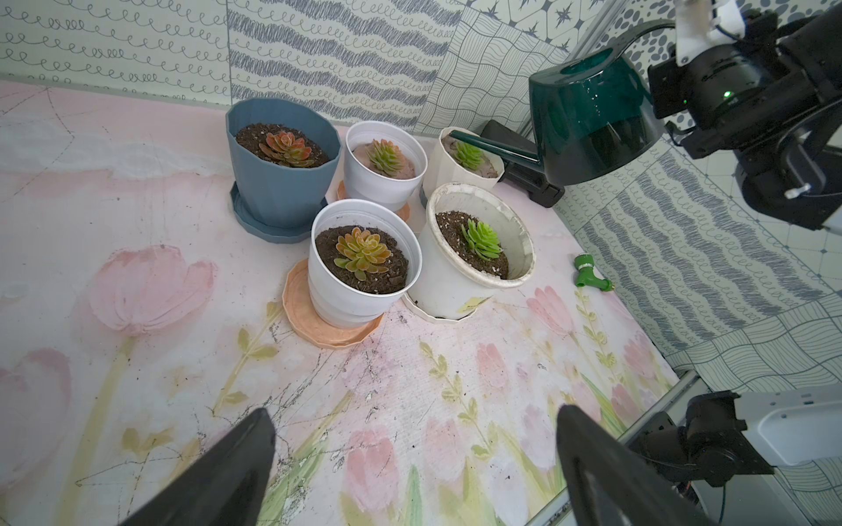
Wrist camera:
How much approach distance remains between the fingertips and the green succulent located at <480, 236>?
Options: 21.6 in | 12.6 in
12.6 in
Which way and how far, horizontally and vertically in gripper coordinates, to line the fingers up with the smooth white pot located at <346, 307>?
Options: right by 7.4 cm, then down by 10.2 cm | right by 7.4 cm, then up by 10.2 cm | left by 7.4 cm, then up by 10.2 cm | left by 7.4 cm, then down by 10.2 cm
left by 7.4 cm, then down by 10.2 cm
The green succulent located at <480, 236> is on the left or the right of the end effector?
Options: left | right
right
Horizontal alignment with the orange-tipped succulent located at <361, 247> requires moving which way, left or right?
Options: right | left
left
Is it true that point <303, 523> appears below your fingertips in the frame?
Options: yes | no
yes
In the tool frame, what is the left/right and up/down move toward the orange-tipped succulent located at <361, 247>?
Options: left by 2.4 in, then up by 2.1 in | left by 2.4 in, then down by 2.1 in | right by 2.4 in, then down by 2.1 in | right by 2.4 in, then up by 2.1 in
left by 2.4 in, then down by 2.1 in
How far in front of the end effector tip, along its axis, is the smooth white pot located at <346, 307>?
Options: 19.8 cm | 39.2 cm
19.8 cm
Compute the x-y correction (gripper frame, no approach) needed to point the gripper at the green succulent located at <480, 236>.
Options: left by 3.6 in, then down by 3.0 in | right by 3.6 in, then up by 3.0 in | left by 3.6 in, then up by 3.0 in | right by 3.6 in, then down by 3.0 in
right by 3.6 in, then down by 3.0 in
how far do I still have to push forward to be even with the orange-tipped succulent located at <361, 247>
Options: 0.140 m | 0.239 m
0.239 m
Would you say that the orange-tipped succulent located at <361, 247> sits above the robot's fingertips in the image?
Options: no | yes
yes
